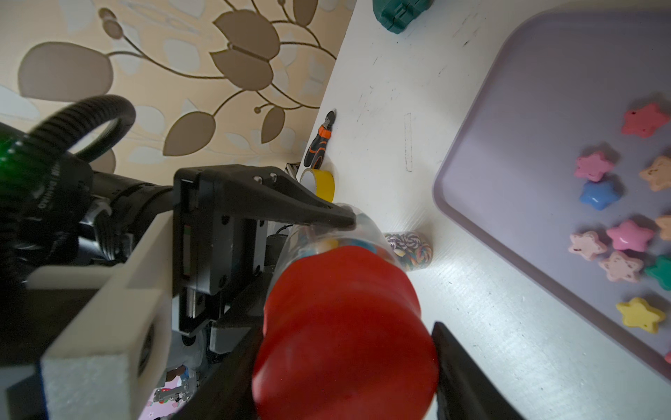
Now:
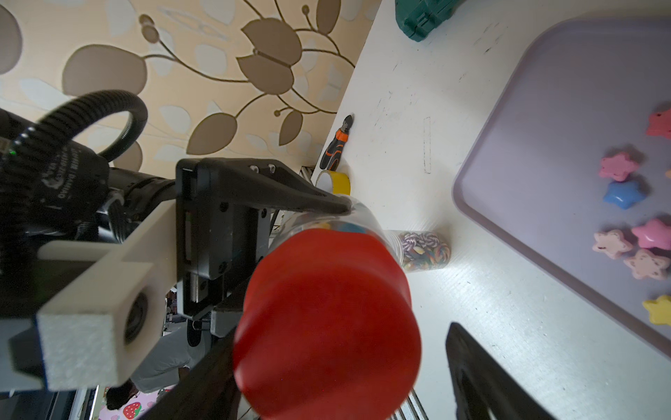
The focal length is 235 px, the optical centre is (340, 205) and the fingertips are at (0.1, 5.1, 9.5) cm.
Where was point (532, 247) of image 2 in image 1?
[511, 248]
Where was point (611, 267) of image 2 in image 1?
[587, 269]
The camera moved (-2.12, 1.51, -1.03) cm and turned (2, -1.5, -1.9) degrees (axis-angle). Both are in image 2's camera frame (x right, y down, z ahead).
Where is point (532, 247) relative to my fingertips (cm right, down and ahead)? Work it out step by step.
Same point in image 1: (511, 248)
Lens distortion: small
Without the rotation = (511, 248) rotated by (-2, 1.5, 1.9) degrees = (520, 263)
Shift in y = 263 - 247 = 16 px
Pixels from centre = 263 - 205 = 58 px
Depth = (focal length * move down - pixels from centre * move ahead) / shift = (235 * 1.51 - 58 * (-1.03)) / 16 = (354.85 - (-59.74)) / 16 = 414.59 / 16 = 25.9 cm
Right of the camera: about 21.1 cm
Down from the camera: about 4.4 cm
Offset = (right, down, depth) - fingertips = (21.1, 4.4, 25.9) - (0.1, 5.1, 9.5) = (21.0, -0.7, 16.4) cm
Would the fingertips close on that exact spot? no
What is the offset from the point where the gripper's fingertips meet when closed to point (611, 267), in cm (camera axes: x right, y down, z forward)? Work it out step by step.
Same point in image 1: (587, 269)
Lens distortion: small
Without the rotation = (587, 269) rotated by (-2, 1.5, 1.9) degrees = (601, 289)
Shift in y = 289 - 267 = 22 px
Pixels from centre = 289 - 205 = 84 px
Depth = (focal length * move down - pixels from centre * move ahead) / shift = (235 * 1.51 - 84 * (-1.03)) / 22 = (354.85 - (-86.52)) / 22 = 441.37 / 22 = 20.1 cm
Right of the camera: about 23.2 cm
Down from the camera: about 5.0 cm
Offset = (right, down, depth) - fingertips = (23.2, 5.0, 20.1) - (0.1, 5.1, 9.5) = (23.1, -0.1, 10.6) cm
Would the fingertips close on that exact spot? no
